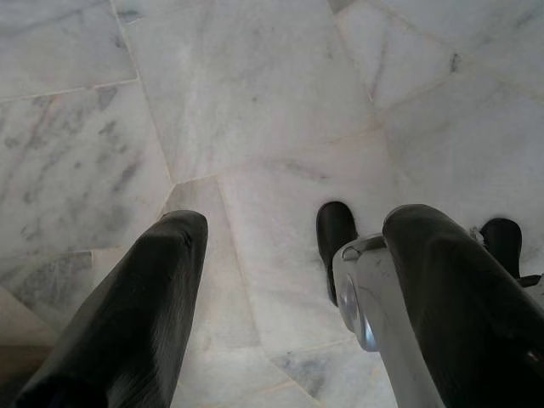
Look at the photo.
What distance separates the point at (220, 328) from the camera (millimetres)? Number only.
654
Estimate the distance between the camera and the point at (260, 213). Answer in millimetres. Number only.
637
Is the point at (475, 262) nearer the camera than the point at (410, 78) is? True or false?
true
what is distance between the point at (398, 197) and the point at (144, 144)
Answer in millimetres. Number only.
481
